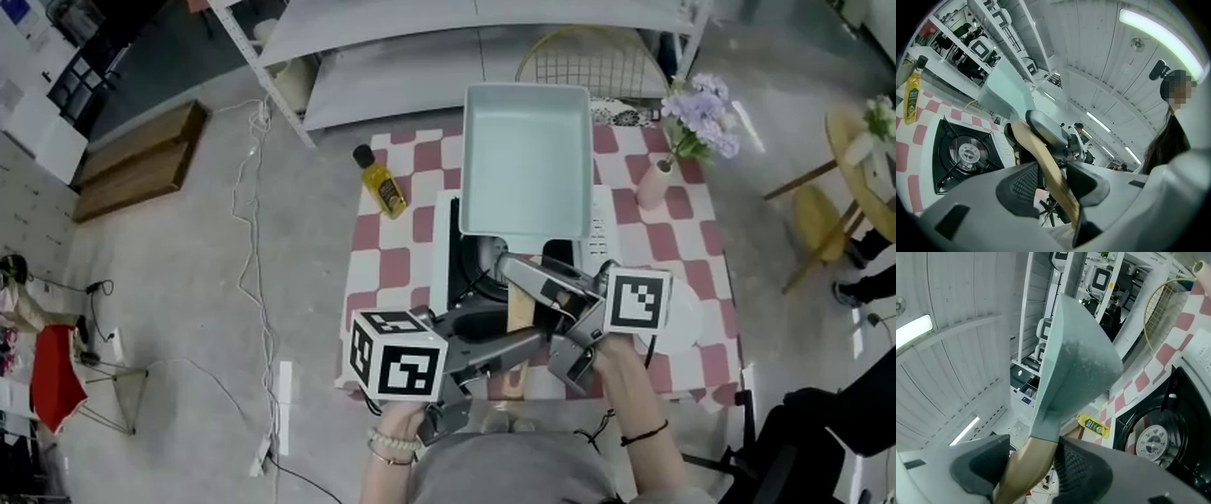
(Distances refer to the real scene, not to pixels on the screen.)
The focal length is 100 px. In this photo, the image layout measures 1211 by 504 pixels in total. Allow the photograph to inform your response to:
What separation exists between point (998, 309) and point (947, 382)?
72.76 inches

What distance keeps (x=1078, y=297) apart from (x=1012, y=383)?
5441mm

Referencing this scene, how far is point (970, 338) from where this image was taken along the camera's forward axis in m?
1.50

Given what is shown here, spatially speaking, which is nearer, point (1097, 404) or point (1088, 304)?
point (1097, 404)

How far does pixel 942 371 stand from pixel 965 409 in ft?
4.29

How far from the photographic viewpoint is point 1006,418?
3916 mm

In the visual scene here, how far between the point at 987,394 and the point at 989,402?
2.455 feet

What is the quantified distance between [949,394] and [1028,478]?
99.92 inches

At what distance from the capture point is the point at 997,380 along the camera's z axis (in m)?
2.97

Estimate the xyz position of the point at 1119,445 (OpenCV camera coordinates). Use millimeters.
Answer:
(172, 159, 205)

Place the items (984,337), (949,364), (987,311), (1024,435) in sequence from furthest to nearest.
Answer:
(1024,435)
(984,337)
(987,311)
(949,364)

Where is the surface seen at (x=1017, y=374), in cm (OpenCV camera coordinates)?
(-222.4, -23.3, 600.4)

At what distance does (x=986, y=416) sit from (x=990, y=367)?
7.059ft

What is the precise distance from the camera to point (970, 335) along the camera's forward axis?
1467 millimetres

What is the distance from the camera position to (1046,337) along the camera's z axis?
136.7cm

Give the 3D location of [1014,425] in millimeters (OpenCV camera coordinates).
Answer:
(-1517, 1920, 3590)

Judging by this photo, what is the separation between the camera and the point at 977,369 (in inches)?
79.16

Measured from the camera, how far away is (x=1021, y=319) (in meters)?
1.19

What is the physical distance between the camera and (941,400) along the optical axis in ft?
4.06

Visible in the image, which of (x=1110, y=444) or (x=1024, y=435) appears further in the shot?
(x=1024, y=435)

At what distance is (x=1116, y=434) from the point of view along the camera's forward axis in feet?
0.80

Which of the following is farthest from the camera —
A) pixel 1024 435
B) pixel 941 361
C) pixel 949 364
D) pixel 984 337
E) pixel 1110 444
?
pixel 1024 435
